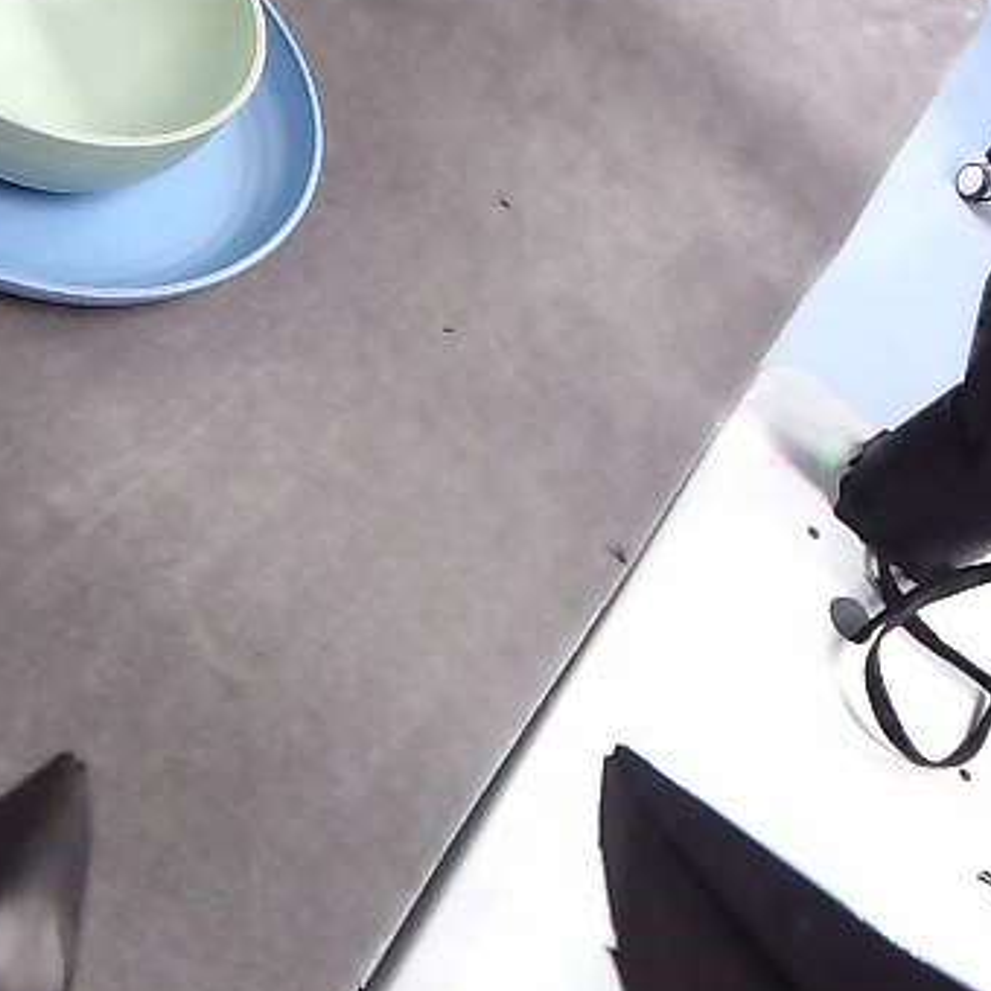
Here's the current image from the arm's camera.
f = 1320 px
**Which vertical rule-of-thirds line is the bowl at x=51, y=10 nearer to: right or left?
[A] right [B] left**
B

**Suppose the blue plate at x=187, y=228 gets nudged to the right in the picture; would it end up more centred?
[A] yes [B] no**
A

